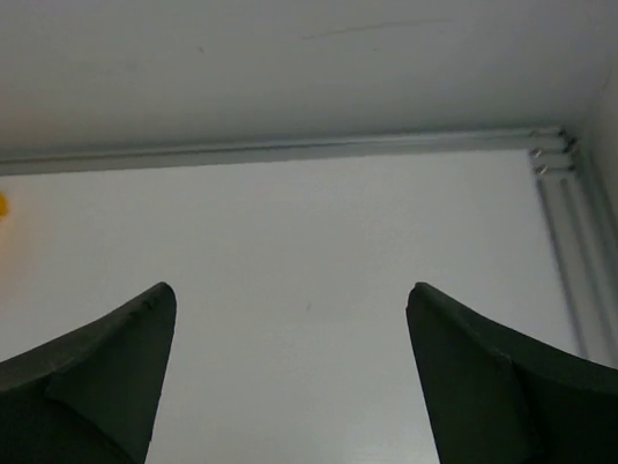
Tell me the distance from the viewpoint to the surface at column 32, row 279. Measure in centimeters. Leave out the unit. 57
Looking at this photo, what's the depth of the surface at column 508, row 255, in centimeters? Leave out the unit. 52
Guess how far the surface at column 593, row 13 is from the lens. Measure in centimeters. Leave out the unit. 48
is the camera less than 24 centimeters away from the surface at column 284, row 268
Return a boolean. false
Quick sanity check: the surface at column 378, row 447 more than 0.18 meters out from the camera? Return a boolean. true
